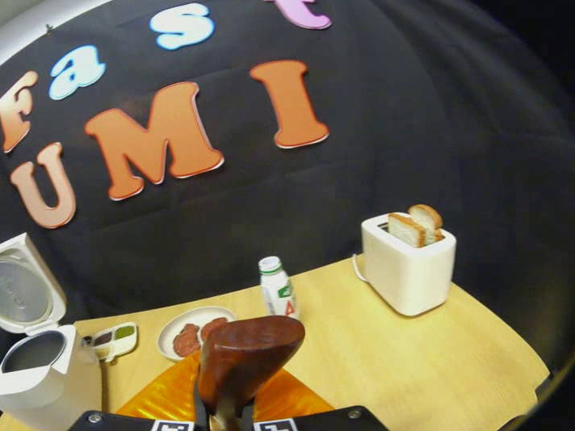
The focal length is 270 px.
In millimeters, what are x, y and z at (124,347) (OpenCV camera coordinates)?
(-400, 389, 489)

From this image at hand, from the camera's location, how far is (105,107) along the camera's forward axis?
1.899ft

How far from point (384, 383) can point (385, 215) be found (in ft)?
1.34

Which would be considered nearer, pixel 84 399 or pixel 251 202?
pixel 84 399

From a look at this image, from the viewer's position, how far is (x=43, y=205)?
0.60 m

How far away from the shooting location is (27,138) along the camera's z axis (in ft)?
1.69

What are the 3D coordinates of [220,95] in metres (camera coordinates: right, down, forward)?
(-0.167, -0.394, 0.657)

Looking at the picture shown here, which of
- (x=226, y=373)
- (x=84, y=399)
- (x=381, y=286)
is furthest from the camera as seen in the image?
(x=381, y=286)

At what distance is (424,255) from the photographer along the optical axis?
0.40m

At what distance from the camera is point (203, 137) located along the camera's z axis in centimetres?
67.9

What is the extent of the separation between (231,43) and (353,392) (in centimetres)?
99.1

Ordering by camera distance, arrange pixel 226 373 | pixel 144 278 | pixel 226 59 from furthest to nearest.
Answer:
pixel 144 278 → pixel 226 59 → pixel 226 373

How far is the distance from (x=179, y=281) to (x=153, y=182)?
1.271 feet

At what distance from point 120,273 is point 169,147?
0.52m

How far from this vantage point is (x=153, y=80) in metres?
0.60

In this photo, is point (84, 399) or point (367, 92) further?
point (367, 92)

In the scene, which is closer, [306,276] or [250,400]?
[250,400]

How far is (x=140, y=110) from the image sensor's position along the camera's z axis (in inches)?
24.14

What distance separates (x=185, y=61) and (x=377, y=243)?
2.468 ft

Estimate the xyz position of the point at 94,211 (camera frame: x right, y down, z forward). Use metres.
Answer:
(-0.602, -0.029, 0.659)

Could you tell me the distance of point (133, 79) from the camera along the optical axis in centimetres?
57.9

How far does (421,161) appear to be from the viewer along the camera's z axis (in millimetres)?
804

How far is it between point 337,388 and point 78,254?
909 mm
